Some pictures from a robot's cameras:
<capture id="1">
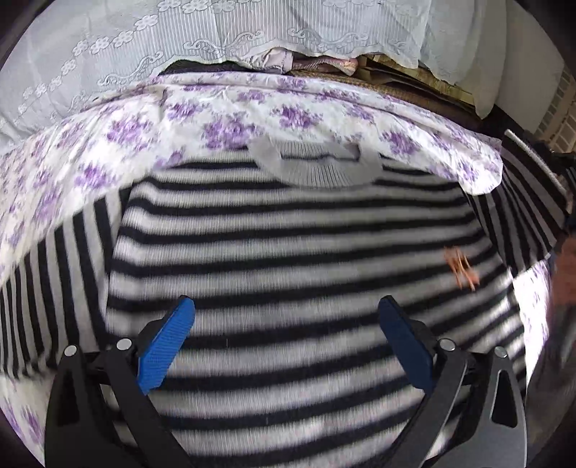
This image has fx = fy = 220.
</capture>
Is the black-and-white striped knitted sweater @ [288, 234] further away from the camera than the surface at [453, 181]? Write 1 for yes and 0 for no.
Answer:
0
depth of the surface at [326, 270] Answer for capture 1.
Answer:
about 16.7 cm
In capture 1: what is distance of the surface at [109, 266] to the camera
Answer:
about 12.8 cm
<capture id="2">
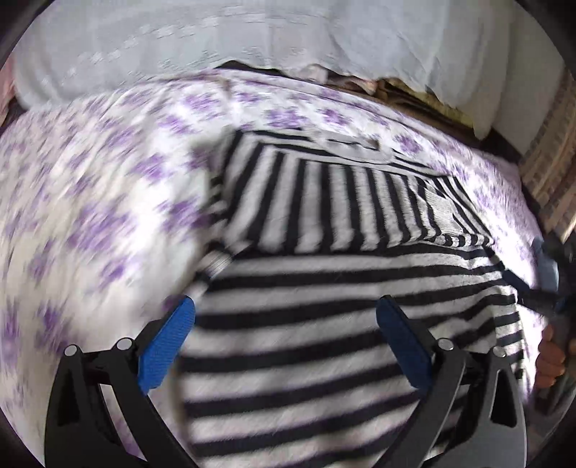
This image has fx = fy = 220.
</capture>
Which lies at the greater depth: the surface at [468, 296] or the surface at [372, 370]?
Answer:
the surface at [468, 296]
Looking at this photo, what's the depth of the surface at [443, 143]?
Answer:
about 38.1 cm
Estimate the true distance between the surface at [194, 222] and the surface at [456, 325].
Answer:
about 24.5 cm
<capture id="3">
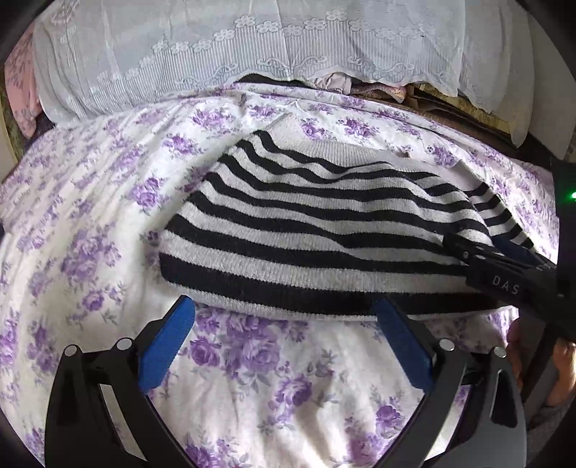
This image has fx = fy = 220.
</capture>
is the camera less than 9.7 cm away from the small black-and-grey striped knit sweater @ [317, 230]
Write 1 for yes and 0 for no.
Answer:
0
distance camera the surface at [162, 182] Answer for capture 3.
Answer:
about 21.5 cm
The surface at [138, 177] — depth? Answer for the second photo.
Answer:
about 18.9 cm
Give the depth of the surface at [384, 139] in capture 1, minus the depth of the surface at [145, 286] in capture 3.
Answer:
13.6 cm
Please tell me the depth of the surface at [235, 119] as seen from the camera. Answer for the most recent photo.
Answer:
about 32.6 cm
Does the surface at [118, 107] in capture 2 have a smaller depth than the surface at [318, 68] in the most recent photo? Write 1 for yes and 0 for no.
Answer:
1
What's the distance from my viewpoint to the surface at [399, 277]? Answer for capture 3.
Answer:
about 13.2 cm
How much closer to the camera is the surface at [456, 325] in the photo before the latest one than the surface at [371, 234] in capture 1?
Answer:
6.1 cm
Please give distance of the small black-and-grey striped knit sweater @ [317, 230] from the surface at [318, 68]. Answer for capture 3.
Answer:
about 49.1 cm
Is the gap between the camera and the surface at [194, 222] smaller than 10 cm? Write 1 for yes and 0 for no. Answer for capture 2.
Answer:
0
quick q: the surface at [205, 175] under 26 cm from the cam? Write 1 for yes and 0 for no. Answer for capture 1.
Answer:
1
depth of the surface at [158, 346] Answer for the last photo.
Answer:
about 7.2 cm
